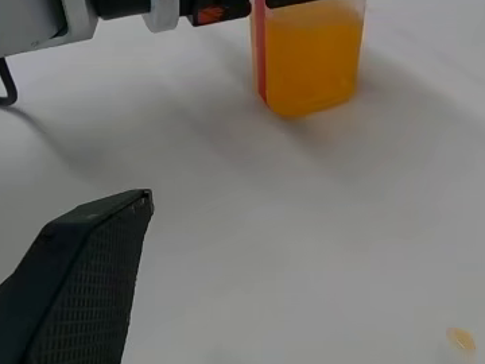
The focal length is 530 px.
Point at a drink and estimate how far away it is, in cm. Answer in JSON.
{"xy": [309, 61], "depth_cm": 28.0}
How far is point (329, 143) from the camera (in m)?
0.286
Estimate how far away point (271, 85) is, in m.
0.290
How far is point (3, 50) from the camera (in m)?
0.210
